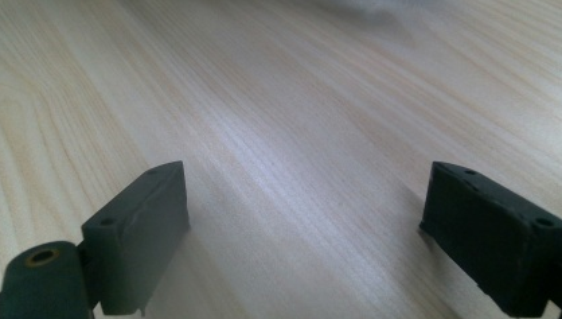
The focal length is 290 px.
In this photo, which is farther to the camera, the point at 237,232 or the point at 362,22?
the point at 362,22

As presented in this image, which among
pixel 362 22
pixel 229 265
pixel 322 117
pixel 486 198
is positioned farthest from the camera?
pixel 362 22

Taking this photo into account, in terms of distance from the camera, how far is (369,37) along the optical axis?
0.15m

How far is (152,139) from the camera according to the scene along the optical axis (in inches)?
4.71

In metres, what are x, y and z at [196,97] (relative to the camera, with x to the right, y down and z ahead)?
(-0.037, -0.027, 0.130)

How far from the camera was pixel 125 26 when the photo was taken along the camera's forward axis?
6.04 inches

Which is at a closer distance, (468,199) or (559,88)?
(468,199)

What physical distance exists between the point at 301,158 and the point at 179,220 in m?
0.05

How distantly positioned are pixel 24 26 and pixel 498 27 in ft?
0.81

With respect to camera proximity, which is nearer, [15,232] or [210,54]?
[15,232]

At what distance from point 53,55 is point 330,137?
14.2 centimetres

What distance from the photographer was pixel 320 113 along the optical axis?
0.12 meters

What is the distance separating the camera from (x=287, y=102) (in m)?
0.13

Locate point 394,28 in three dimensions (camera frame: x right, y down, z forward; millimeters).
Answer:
(58, -67, 150)

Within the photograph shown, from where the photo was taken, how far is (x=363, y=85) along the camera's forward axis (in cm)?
13.2

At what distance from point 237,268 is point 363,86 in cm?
9.3

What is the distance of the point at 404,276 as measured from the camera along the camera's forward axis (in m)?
0.09

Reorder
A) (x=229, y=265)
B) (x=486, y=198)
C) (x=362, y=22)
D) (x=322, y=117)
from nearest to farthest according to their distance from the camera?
1. (x=486, y=198)
2. (x=229, y=265)
3. (x=322, y=117)
4. (x=362, y=22)

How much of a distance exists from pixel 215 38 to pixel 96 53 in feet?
0.20

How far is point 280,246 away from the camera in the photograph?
0.10m

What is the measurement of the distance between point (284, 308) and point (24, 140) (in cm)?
12.4

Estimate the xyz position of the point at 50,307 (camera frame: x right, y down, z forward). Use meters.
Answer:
(-0.036, 0.023, 0.045)

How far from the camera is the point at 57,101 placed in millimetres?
130
